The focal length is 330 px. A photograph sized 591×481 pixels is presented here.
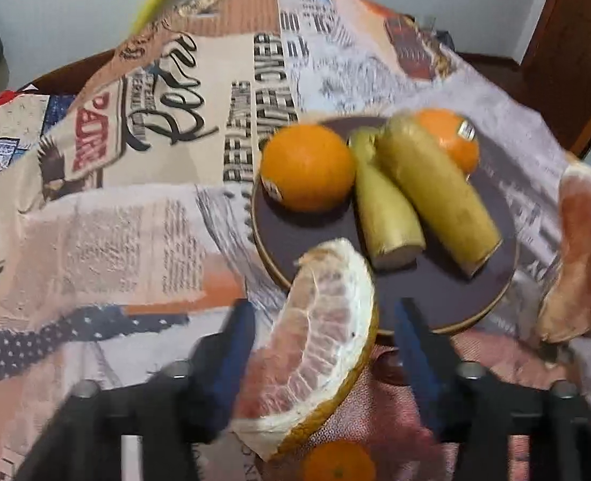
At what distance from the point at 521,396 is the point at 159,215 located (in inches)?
8.61

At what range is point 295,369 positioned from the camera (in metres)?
0.100

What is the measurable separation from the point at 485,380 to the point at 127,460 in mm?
166

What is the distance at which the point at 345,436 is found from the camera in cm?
14.4

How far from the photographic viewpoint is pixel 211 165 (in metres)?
0.247

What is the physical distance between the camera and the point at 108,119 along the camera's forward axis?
0.962ft

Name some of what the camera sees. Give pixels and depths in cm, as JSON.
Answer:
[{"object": "dark round plate", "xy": [434, 299], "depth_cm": 18.9}, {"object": "small mandarin", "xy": [339, 473], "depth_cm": 11.4}]

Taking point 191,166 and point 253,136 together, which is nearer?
point 191,166

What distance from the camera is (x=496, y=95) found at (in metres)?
0.363

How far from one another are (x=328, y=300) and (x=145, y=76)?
0.372 meters

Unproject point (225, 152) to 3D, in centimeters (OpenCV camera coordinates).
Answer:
(-5.7, -7.0, 25.7)

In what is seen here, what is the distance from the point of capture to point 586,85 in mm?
1216

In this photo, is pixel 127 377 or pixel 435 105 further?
pixel 435 105

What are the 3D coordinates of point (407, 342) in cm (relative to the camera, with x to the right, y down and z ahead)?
(3.5, 3.3, 9.8)

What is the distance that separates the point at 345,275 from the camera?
0.346 ft

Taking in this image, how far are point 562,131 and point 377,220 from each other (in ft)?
6.650

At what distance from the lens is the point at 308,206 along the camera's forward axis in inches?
8.22

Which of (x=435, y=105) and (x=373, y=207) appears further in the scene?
(x=435, y=105)
